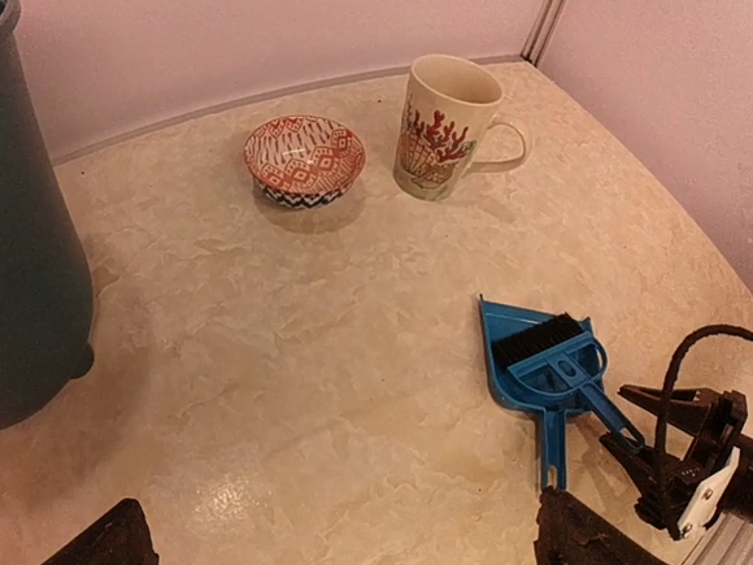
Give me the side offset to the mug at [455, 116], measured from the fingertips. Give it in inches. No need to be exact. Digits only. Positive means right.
+4
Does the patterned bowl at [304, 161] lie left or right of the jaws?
left
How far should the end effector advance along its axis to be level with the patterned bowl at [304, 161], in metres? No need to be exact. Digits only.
0.43
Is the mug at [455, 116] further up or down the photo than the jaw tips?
up
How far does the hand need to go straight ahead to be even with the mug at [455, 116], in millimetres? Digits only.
350
